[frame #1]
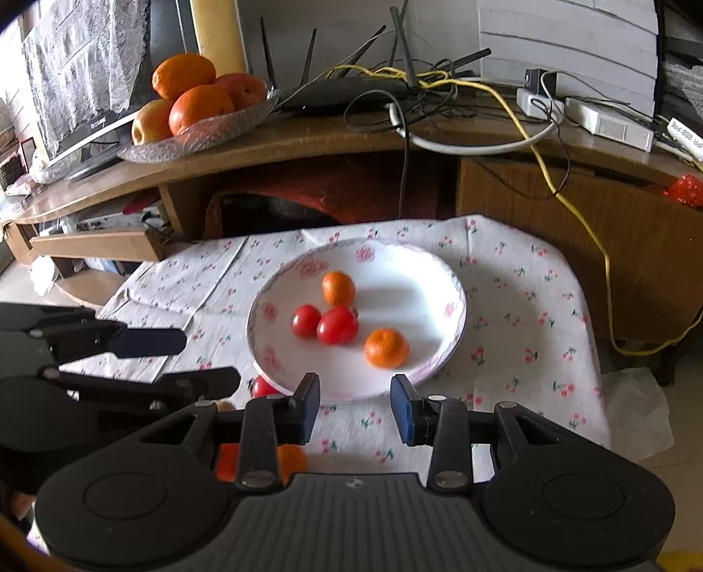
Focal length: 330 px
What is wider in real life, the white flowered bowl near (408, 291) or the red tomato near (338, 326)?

white flowered bowl

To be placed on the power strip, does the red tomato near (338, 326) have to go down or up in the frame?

up

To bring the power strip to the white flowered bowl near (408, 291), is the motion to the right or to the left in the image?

left

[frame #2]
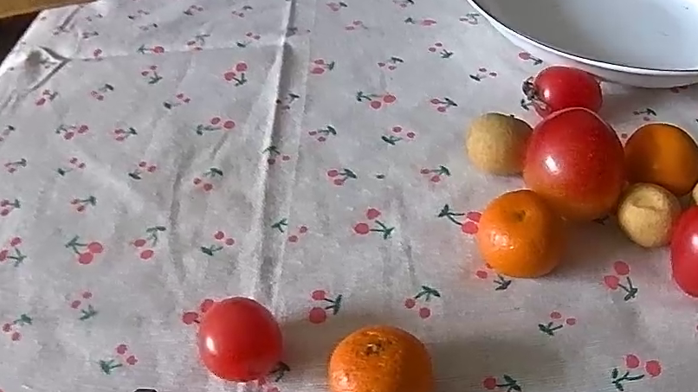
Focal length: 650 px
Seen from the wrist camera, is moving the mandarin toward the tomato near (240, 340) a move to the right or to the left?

left

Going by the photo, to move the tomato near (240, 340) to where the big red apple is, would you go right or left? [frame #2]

right

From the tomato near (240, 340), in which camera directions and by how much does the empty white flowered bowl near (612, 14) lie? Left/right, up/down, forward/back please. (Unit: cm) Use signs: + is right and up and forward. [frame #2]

+18.5, +17.2, +14.6

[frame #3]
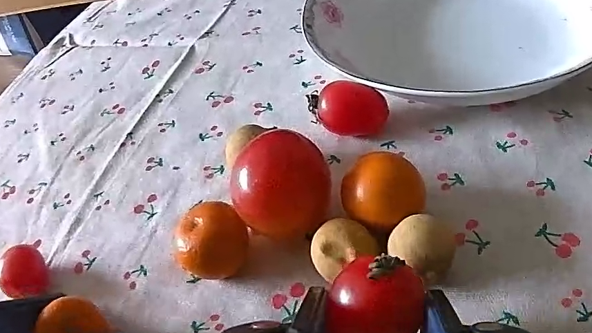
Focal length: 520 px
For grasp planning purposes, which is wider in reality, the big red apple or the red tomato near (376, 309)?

big red apple

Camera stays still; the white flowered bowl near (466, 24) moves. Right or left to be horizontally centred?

left

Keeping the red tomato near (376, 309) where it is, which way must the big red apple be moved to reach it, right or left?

right

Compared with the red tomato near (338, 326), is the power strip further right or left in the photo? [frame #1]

right

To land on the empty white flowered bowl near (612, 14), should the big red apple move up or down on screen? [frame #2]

up

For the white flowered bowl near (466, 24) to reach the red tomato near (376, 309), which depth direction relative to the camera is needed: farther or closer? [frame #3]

closer

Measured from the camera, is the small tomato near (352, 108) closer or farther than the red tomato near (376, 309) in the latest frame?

farther

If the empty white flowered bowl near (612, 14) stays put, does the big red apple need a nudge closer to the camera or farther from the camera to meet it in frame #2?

farther

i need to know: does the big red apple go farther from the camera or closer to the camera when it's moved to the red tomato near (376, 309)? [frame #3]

closer

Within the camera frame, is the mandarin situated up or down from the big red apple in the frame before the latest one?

down

